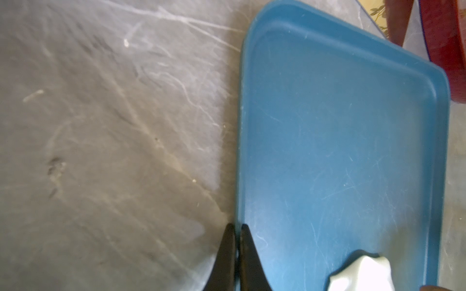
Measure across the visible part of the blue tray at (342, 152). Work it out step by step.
Actual size ≈ 17.9 cm
Opposite edges: (337, 268), (347, 24)
Size in the image = √((347 − 337)² + (268 − 24)²) = 244 px
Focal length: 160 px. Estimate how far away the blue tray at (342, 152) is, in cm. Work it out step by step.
Depth = focal length × actual size / size in the image = 160 × 17.9 / 244 = 11.7 cm
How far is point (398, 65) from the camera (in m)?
0.16
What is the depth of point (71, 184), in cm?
6.8
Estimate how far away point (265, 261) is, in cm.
10.6
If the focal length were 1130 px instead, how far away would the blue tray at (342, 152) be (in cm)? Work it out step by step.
Depth = focal length × actual size / size in the image = 1130 × 17.9 / 244 = 82.9 cm
